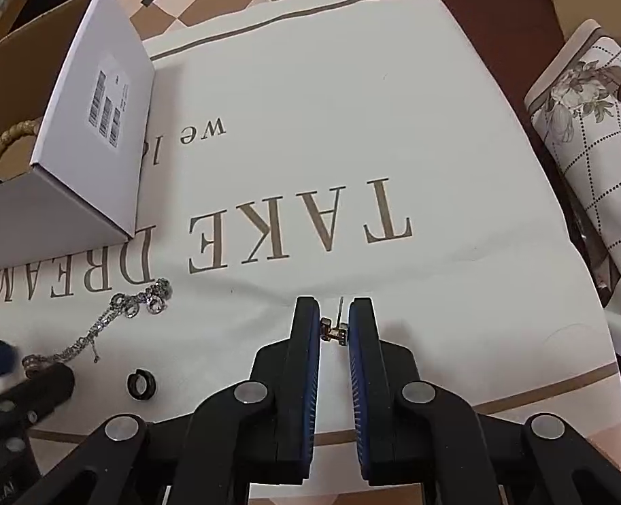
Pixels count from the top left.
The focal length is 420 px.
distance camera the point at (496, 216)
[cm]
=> Depth: 15.9 centimeters.
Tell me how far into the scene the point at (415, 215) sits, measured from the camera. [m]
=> I'd estimate 0.167 meters.
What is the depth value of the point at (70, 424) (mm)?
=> It's roughly 167 millimeters from the lens.
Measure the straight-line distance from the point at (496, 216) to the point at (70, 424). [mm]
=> roughly 216 millimeters
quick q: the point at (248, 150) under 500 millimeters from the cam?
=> Yes
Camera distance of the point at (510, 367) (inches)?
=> 5.5 inches, roughly.
